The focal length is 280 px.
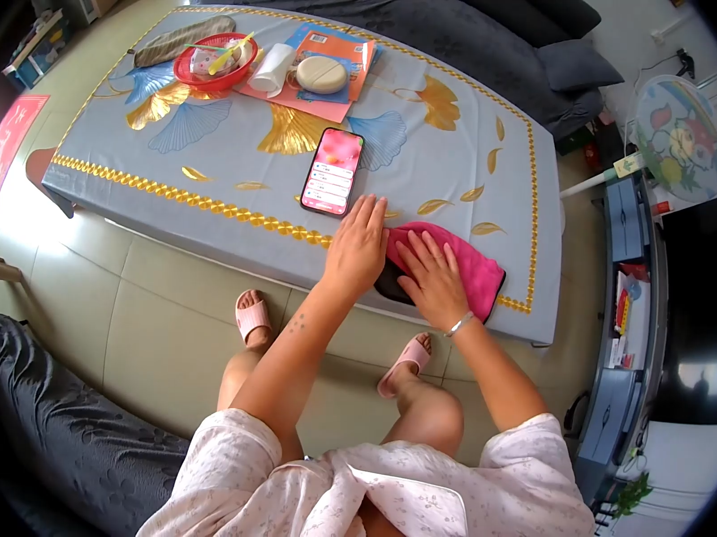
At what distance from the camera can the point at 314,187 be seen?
42.3 cm

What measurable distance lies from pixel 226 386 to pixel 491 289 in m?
0.486

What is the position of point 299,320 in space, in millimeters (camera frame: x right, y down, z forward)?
(-72, 63, 331)

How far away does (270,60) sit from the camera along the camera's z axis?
40.0 cm

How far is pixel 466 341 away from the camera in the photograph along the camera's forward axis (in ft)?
1.269

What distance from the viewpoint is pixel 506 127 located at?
0.594m

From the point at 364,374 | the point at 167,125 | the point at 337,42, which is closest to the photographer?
the point at 167,125

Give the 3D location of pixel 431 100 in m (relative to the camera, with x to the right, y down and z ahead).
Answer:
(0.169, -0.384, 0.533)

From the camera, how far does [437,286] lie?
0.426 metres

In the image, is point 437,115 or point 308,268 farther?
point 437,115

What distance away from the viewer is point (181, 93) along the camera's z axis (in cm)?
39.1

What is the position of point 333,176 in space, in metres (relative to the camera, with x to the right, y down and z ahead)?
(-0.040, -0.150, 0.433)

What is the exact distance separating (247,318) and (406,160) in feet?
1.981

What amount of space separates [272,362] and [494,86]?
4.286 ft

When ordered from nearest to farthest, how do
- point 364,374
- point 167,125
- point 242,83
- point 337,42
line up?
point 167,125
point 242,83
point 337,42
point 364,374

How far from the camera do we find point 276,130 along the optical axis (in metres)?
0.432

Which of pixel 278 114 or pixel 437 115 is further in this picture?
pixel 437 115

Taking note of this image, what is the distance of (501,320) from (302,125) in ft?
1.762

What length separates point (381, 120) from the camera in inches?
19.04

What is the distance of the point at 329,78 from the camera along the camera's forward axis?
43.1 cm

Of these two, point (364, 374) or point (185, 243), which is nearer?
point (185, 243)

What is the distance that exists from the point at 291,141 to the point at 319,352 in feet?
1.141

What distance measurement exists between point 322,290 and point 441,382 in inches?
32.22
